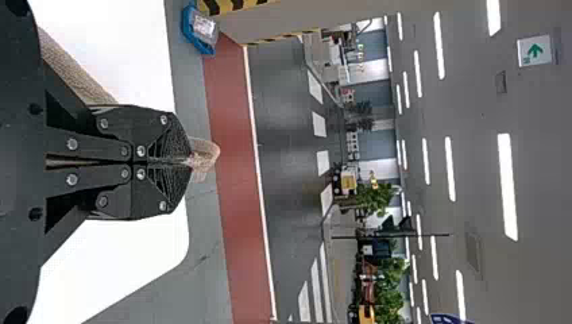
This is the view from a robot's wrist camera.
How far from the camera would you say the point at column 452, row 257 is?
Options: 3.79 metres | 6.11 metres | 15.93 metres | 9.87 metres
6.11 metres
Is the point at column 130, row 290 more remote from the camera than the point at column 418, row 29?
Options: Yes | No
No
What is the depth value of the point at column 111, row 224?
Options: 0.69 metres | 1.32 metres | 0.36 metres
0.36 metres
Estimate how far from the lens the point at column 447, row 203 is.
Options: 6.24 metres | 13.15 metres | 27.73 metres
6.24 metres
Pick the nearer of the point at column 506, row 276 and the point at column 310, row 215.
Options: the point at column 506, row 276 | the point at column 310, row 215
the point at column 506, row 276
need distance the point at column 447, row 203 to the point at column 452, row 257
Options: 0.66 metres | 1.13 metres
1.13 metres
